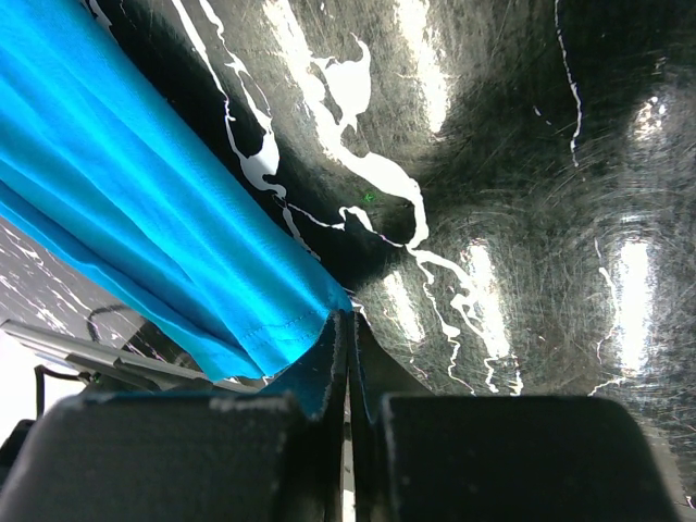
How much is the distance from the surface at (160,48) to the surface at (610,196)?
0.132 meters
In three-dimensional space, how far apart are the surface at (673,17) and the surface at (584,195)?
0.039 meters
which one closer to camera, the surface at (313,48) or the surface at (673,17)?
the surface at (673,17)
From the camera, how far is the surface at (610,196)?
0.100 meters
